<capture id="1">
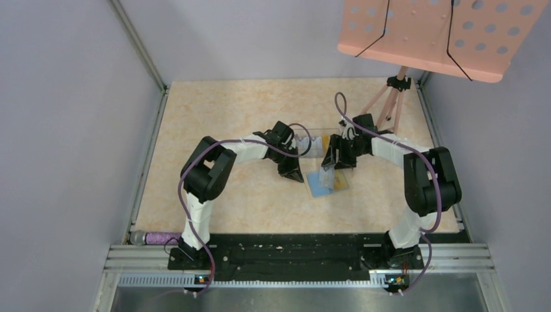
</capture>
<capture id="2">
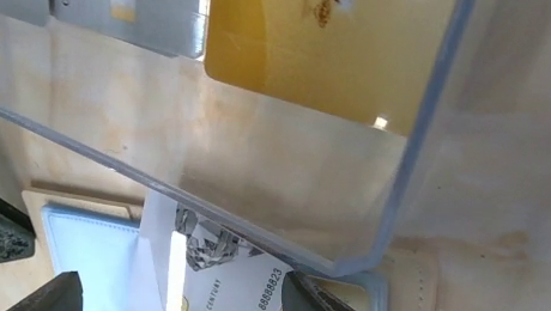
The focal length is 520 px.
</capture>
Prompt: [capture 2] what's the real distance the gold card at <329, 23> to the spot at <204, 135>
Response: approximately 6.0 centimeters

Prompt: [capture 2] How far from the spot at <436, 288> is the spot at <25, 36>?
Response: approximately 15.7 centimeters

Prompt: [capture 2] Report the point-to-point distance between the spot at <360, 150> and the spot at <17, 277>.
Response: approximately 19.3 centimeters

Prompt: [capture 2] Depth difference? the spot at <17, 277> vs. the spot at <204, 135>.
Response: approximately 8.3 centimeters

